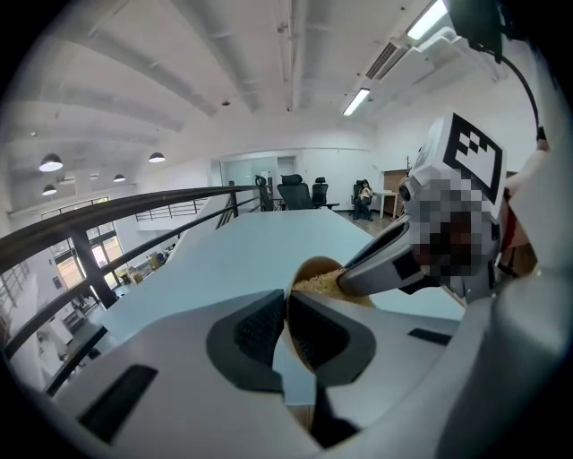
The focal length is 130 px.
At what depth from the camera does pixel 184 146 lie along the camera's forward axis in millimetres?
4044

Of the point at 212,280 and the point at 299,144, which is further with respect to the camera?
the point at 299,144

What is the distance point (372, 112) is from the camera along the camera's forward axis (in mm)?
3512

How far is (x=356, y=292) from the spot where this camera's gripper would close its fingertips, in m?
0.063

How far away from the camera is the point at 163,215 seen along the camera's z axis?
4894 millimetres

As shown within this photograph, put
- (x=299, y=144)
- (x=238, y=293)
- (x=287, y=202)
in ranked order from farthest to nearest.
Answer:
(x=299, y=144)
(x=287, y=202)
(x=238, y=293)

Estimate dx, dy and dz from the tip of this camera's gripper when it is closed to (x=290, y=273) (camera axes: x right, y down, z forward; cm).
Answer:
(0.2, 6.7, 23.4)

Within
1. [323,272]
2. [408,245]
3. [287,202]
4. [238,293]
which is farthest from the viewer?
[287,202]

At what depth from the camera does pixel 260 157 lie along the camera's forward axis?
4.723 metres

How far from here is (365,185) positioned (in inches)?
179.44

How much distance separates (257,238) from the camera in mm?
613

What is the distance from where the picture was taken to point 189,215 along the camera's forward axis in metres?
4.964

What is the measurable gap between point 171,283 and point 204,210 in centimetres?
329.8

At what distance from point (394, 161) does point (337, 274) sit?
567.2cm

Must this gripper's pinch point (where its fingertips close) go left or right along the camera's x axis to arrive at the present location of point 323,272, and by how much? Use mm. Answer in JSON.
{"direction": "right", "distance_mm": 35}

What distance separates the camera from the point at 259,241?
1.863ft

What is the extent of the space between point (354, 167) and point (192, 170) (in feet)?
20.631

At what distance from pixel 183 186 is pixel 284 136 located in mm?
4394

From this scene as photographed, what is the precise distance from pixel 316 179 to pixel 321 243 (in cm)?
451.4

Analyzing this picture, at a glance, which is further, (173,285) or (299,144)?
(299,144)

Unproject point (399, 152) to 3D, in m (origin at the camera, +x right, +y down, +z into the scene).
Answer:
(3.752, -2.493, 3.375)

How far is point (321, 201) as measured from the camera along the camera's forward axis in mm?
4459

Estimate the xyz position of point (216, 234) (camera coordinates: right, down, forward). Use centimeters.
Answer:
(-38.1, 3.5, 68.6)

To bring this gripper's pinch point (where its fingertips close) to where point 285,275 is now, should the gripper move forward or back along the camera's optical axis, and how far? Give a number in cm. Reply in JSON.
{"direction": "forward", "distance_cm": 22.9}

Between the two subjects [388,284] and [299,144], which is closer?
[388,284]

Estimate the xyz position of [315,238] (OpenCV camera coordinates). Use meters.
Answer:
(0.121, 0.046, 0.556)

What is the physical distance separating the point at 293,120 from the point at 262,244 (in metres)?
5.269
